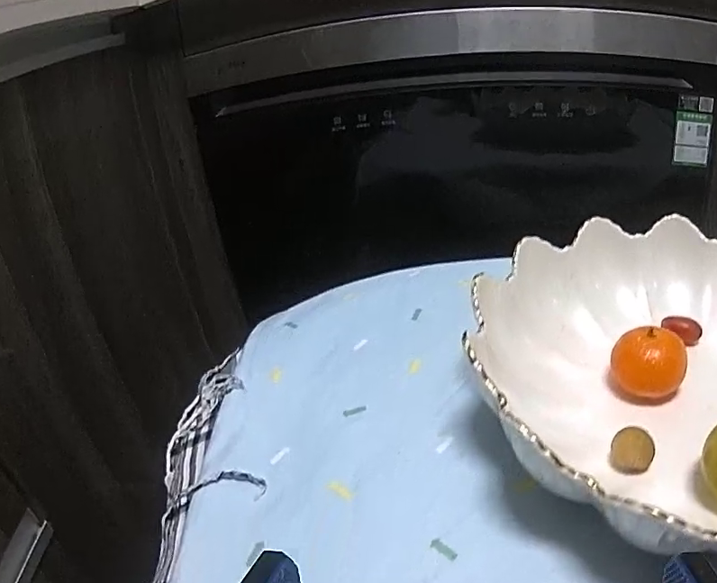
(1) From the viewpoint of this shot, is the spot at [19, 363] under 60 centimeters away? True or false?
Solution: True
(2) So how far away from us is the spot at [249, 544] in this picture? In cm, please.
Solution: Somewhere near 25.4 centimeters.
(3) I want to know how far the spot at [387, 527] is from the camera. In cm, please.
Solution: It's roughly 25.0 centimeters from the lens.
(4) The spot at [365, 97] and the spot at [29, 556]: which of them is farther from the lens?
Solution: Looks like the spot at [365, 97].
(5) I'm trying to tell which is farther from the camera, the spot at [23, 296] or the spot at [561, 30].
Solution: It would be the spot at [561, 30].
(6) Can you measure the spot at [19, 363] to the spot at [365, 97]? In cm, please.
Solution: Straight line: 42.0 centimeters.
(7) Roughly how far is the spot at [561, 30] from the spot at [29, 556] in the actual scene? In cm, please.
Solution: That's roughly 67.8 centimeters.
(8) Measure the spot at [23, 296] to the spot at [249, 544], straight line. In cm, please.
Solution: I'd say 30.2 centimeters.
